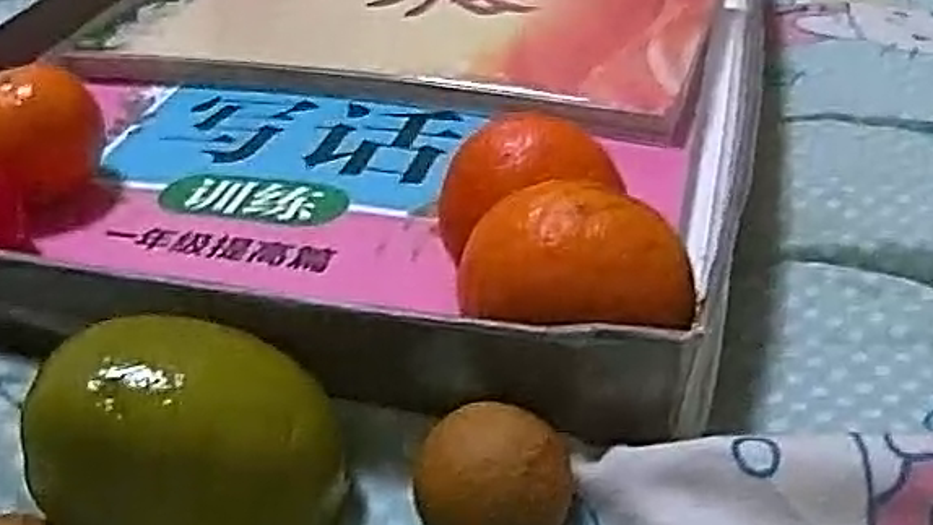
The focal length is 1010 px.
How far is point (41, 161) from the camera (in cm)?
24.3
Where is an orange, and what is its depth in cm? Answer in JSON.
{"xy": [569, 249], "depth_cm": 16.0}
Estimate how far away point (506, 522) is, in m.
0.147
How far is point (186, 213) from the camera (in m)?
0.249
